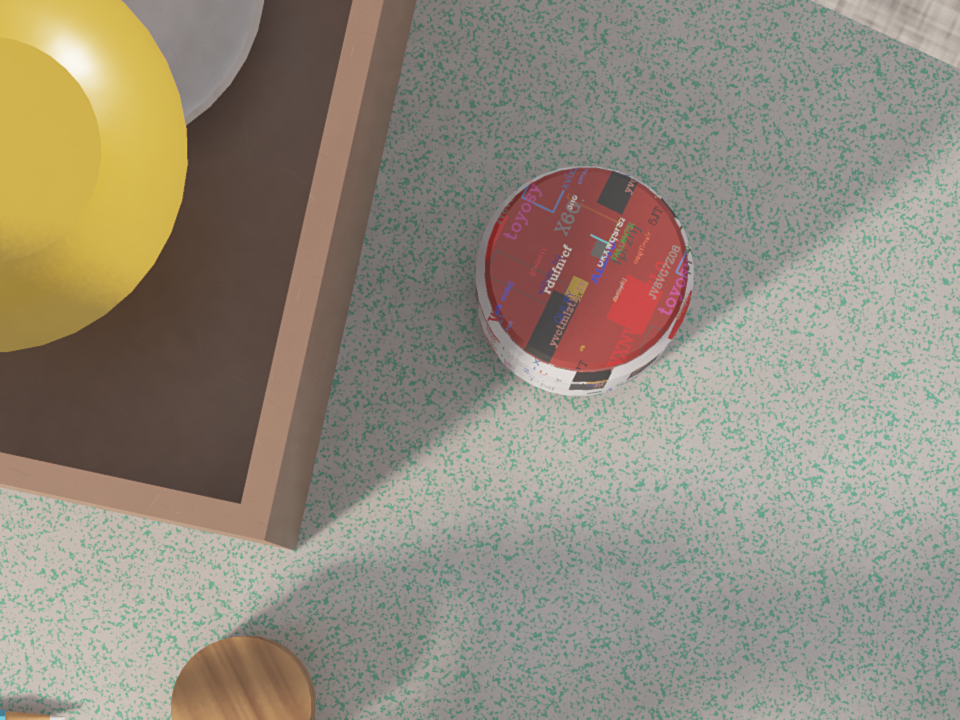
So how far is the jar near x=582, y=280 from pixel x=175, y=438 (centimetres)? Around 19.3 cm, point to point.
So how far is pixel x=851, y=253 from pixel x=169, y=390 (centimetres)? Around 28.3 cm, point to point.
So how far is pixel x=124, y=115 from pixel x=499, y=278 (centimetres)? Around 15.2 cm, point to point.
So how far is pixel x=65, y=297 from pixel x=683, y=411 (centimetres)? Around 26.6 cm, point to point.
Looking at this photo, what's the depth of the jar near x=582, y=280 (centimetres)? Close to 107.0 cm.
